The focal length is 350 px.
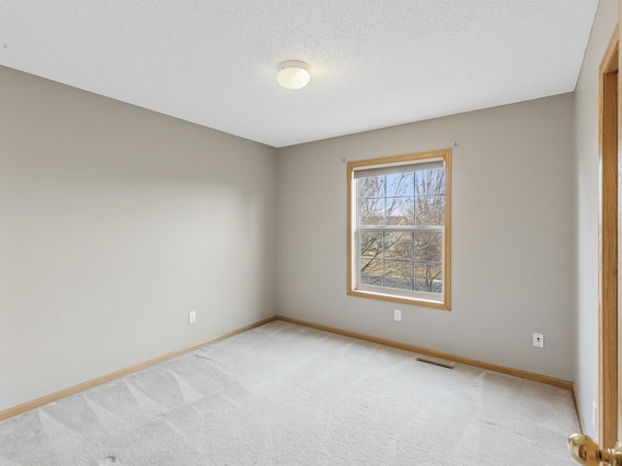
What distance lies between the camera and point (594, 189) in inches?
75.7

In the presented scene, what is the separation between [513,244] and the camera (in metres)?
3.15

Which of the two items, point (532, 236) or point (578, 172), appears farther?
point (532, 236)

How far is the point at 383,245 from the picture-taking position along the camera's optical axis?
4011 mm

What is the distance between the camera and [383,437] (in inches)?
86.7

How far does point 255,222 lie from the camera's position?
173 inches

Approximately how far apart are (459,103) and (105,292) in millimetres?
3420

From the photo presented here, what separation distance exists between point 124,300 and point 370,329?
251cm

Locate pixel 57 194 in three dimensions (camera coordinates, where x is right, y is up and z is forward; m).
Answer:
(-1.89, 0.29, 2.56)

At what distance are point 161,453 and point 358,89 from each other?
280cm

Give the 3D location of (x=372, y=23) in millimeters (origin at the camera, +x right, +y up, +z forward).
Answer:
(329, 1124, 1909)

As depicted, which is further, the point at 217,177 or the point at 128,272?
the point at 217,177

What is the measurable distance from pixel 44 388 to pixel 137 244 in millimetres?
1255

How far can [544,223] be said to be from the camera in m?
3.01

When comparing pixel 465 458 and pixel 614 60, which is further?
pixel 465 458

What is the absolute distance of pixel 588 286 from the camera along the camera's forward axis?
2.11 meters

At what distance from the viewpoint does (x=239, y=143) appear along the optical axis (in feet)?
13.6

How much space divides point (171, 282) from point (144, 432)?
1478mm

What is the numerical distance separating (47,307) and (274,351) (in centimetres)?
199

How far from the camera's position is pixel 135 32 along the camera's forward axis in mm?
1939

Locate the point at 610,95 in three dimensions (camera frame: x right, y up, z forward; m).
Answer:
(1.33, 0.61, 1.62)

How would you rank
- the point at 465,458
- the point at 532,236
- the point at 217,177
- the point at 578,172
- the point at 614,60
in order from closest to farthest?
the point at 614,60 → the point at 465,458 → the point at 578,172 → the point at 532,236 → the point at 217,177

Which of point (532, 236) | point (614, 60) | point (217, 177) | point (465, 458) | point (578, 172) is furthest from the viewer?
point (217, 177)
